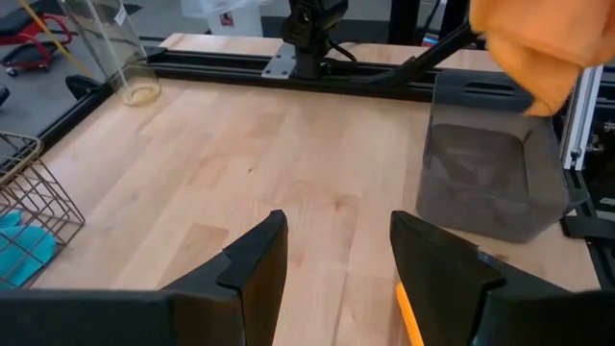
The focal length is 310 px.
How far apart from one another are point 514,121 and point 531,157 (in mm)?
56

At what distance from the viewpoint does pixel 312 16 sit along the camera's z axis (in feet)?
1.428

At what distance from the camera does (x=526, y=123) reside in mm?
409

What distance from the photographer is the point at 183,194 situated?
40.1 centimetres

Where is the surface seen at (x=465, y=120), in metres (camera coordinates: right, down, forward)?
(0.216, -0.077, 0.431)

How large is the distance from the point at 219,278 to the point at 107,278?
34.4 centimetres

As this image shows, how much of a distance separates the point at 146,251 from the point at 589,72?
56.6cm

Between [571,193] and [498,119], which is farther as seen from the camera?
[498,119]

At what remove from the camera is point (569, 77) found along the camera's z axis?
220mm

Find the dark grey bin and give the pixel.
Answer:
[485,183]

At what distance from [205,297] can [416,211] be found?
342 mm

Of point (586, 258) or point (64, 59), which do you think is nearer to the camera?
point (586, 258)

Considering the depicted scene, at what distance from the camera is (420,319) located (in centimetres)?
8.6

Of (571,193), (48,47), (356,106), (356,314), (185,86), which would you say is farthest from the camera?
(48,47)

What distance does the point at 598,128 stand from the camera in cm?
44.8

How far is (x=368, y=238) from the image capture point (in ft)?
1.107

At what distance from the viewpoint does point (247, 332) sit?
0.063 m

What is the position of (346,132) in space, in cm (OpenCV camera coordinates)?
(5.3, -6.4, 45.7)
